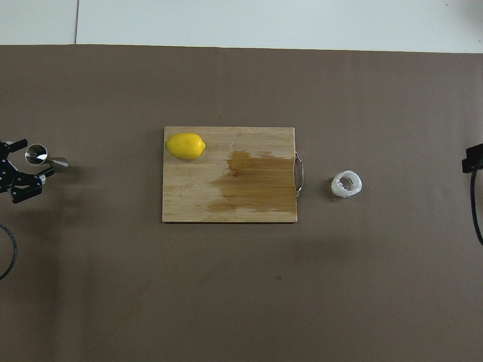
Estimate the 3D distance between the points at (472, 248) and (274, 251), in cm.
49.4
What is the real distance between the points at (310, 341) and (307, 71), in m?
0.688
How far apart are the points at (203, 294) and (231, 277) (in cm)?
8.2
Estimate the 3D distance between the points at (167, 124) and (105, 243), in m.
0.336
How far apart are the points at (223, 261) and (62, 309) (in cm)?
40.0
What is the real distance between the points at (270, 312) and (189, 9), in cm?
82.8
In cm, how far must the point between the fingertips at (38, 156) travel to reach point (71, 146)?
11.9
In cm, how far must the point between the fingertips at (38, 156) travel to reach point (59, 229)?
19.0
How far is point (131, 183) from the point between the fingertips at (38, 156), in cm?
21.9
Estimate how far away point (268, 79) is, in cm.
92.4
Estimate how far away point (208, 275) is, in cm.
85.0
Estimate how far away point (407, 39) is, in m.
0.941
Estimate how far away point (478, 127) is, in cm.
90.1
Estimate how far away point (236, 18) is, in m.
0.947
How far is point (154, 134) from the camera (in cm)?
89.4
